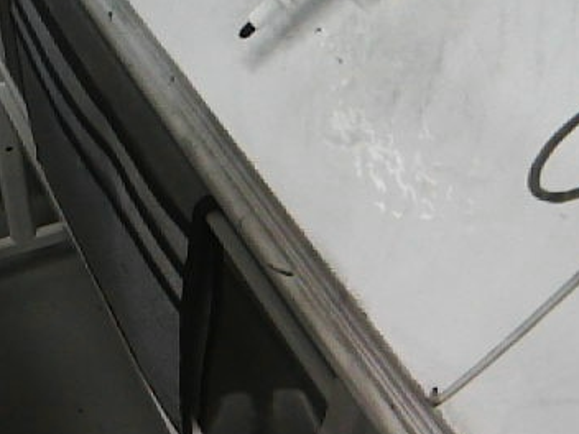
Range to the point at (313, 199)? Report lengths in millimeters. roughly 299mm
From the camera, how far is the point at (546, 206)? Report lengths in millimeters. roughly 250mm
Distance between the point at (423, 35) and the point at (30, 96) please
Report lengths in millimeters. roughly 568mm
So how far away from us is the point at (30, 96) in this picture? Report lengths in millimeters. roughly 772mm
